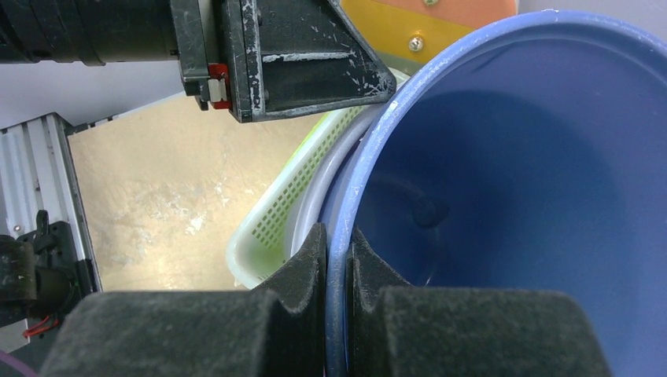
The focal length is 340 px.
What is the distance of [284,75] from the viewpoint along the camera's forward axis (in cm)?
14.4

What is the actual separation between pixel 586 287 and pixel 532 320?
0.717ft

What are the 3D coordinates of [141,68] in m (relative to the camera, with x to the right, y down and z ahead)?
(-0.329, -0.207, 0.558)

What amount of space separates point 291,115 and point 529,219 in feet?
0.563

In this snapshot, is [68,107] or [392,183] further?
[68,107]

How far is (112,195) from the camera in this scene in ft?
1.705

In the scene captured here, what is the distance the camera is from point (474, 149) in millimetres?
216

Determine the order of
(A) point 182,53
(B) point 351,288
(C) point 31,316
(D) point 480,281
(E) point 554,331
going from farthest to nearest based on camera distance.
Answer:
(C) point 31,316
(D) point 480,281
(A) point 182,53
(B) point 351,288
(E) point 554,331

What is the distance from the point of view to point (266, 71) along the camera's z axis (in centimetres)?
14.0

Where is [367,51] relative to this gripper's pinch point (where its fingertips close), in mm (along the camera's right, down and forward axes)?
(14, -82, 8)

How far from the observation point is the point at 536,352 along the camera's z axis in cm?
3.0

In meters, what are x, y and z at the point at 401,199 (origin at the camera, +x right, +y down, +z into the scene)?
(0.043, 0.005, 0.235)

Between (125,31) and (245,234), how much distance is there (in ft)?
0.944

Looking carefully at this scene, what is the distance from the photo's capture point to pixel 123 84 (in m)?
0.566

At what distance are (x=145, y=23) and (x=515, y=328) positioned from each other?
16.1 centimetres

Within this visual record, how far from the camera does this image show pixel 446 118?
0.196 m

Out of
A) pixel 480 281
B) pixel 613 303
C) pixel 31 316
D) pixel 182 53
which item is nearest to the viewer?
pixel 182 53

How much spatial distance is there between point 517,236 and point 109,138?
1.992 ft

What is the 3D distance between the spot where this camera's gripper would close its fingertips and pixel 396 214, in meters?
0.097

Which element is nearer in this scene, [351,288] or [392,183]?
[351,288]

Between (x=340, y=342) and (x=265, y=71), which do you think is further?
(x=265, y=71)

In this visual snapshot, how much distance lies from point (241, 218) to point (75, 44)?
0.393 metres

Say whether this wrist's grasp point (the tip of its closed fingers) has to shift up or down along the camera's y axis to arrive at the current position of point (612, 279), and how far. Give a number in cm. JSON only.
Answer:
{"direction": "down", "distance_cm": 3.5}

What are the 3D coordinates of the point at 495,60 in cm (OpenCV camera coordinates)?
(7.3, -6.2, 15.8)

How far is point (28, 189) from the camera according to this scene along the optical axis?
514 millimetres

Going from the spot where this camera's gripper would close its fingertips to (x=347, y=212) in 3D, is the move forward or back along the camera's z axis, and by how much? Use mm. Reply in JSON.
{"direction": "back", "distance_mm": 39}

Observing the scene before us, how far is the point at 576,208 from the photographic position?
0.208 meters
